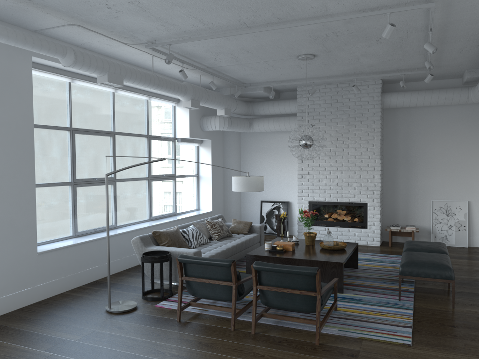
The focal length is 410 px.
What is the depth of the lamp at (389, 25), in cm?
417.4
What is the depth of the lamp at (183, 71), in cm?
614.9
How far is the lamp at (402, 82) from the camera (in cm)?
713.5
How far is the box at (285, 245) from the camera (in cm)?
594.4
